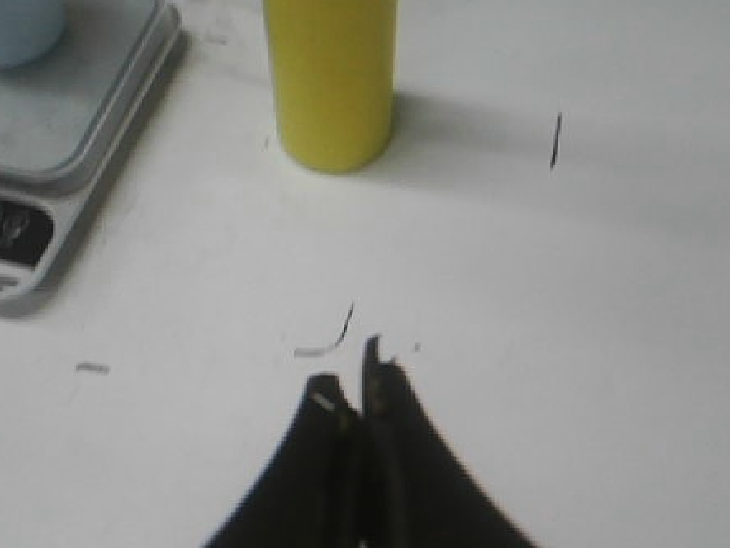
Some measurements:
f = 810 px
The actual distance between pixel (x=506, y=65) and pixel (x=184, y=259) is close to 221 mm.
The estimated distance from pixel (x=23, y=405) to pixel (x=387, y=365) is 162 mm.
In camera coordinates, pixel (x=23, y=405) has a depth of 364 mm.
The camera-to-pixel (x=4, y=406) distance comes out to 363 mm.
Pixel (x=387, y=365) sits 376 mm from the camera.
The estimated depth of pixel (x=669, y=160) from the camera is 439 mm.
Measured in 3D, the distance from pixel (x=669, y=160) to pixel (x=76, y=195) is 309 mm.
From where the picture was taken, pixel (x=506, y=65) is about 476 mm away.
